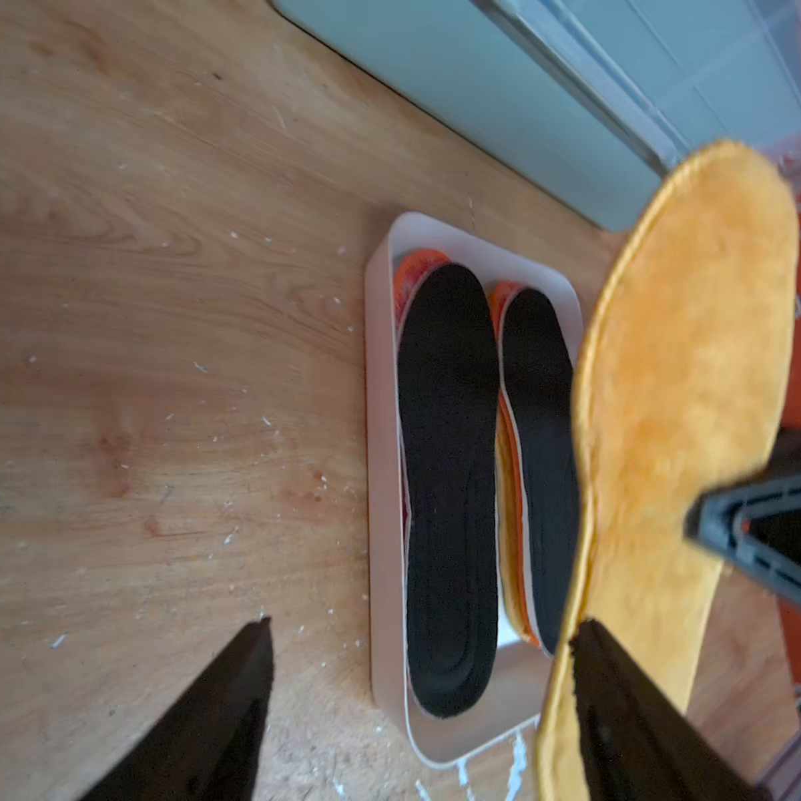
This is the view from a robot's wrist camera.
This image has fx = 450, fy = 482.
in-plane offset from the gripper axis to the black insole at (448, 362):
1.9 centimetres right, 2.0 centimetres down
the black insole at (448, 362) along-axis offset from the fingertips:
18.3 centimetres
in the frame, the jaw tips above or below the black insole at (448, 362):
below
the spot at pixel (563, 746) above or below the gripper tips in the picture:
below
